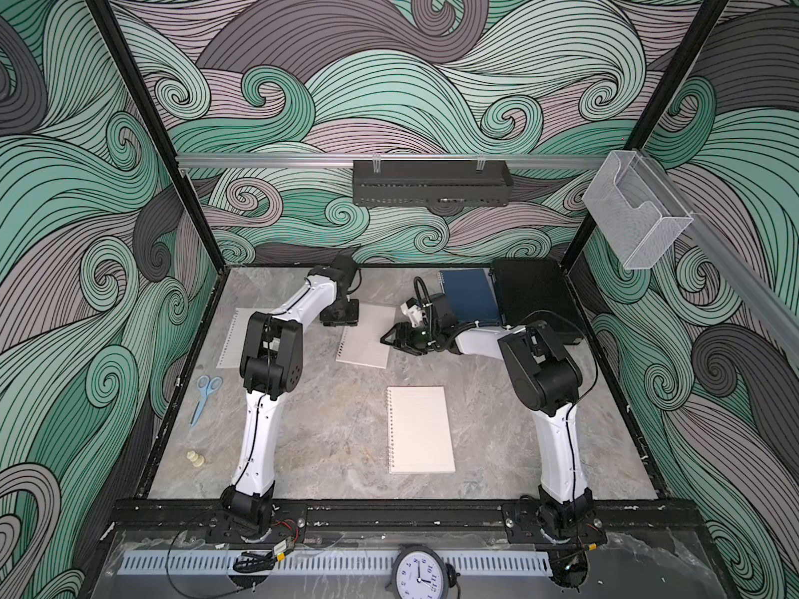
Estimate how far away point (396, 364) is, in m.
0.991
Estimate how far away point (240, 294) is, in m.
1.158
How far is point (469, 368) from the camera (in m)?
0.988
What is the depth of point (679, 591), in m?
0.692
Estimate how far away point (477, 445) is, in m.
0.853
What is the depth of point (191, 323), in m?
1.097
